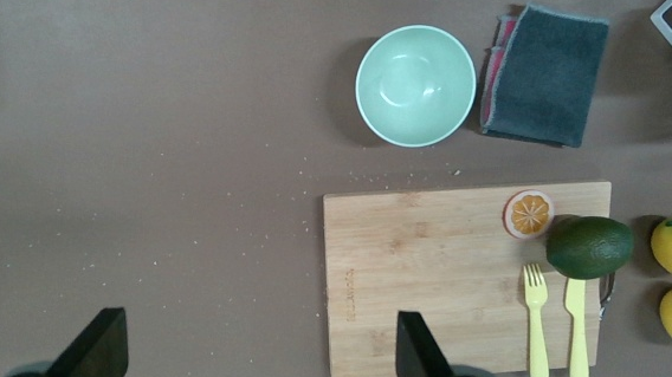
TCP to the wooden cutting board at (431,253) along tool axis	35 cm.
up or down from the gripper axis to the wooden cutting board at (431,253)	Down.
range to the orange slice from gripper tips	45 cm.
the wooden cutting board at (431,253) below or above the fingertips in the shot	Above.
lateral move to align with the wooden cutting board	Right by 17 cm.
